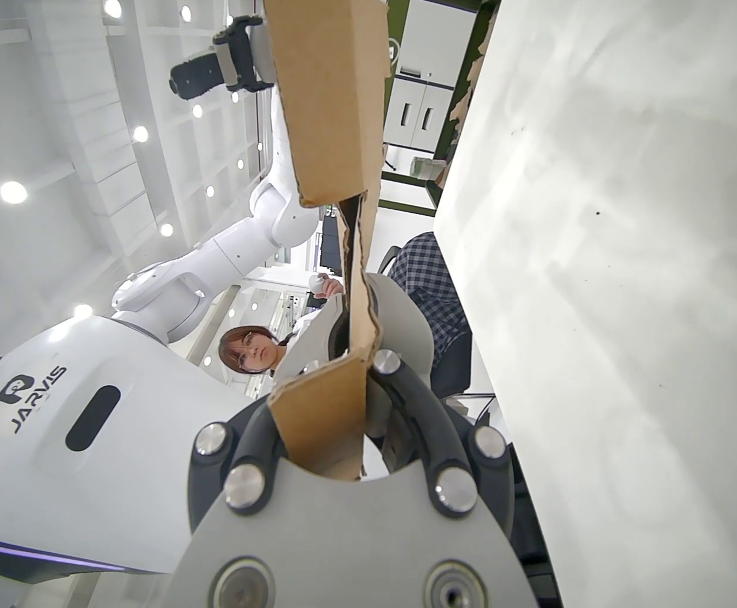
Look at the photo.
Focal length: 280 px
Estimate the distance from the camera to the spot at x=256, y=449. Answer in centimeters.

6.4 centimetres

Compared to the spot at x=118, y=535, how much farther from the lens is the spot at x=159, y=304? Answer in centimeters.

20.3 centimetres

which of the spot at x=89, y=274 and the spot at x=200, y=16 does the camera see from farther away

the spot at x=200, y=16

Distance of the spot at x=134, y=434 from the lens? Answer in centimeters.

28.4 centimetres

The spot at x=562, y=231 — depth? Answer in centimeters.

25.9 centimetres

